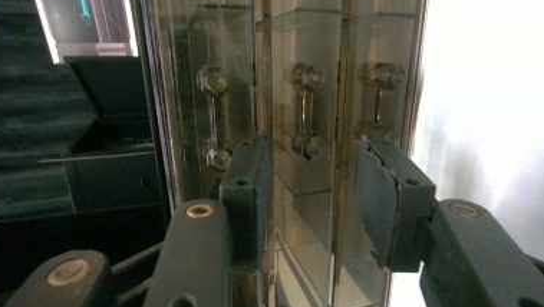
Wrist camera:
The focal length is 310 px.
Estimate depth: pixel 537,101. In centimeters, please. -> 8.8 cm
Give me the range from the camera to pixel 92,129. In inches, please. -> 64.8 in
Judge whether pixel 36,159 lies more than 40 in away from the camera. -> yes
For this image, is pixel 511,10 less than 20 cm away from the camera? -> yes
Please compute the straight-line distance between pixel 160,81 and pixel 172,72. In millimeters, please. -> 5 mm
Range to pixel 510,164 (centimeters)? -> 9.8 cm
